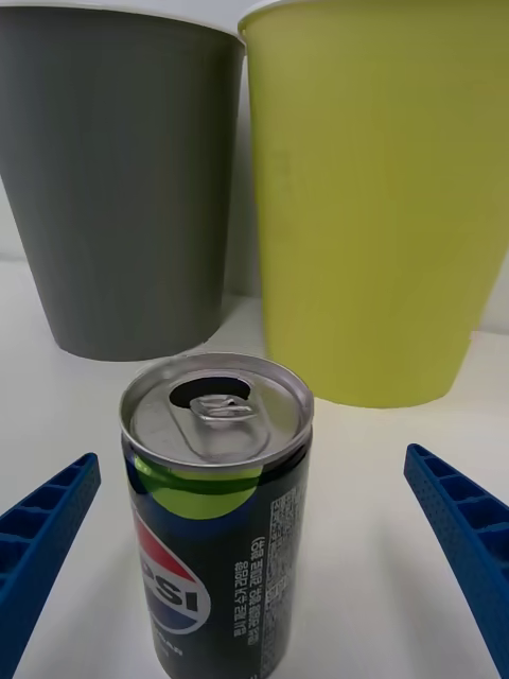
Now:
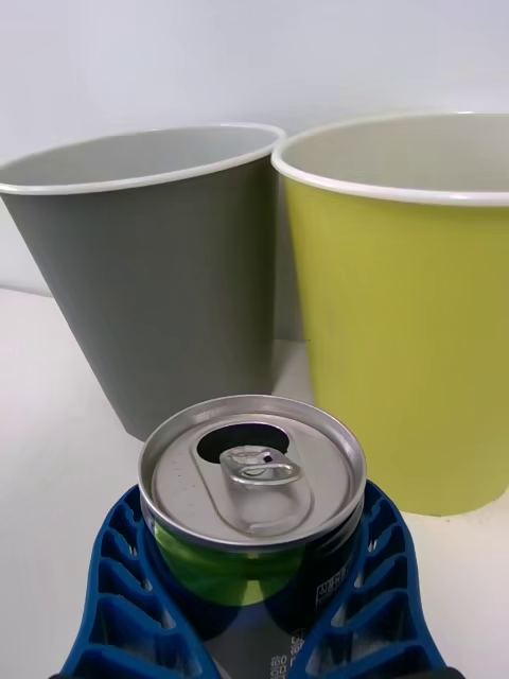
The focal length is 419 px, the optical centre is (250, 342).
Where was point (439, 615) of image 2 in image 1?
[390, 477]
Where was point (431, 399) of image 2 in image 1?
[380, 242]
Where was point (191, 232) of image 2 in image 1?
[155, 85]
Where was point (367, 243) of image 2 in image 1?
[324, 52]
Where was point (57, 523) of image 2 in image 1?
out of view
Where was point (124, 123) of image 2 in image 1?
hidden
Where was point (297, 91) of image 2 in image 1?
hidden
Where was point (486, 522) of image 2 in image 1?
[432, 413]
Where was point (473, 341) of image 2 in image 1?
[418, 159]
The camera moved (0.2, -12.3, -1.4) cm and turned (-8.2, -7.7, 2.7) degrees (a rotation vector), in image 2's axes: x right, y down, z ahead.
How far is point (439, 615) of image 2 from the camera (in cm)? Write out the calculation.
Same point in image 1: (390, 477)
Lens distortion: too large to triangulate
Estimated depth ≈ 24.2 cm
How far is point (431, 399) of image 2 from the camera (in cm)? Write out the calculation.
Same point in image 1: (380, 242)
Lens distortion: small
Corrected for the turn = (380, 242) rotated by (8.2, 7.7, -2.7) degrees = (446, 160)
Parallax in y = 160 - 399 = -239 px
Pixels from centre = 160 - 342 = -182 px
Depth = (focal length · move down - pixels from centre · move ahead) / parallax = (419 · (-12.3) - (-182) · (-1.4)) / (-239) = (-5153.7 - 254.8) / (-239) = -5408.5 / (-239) = 22.6 cm
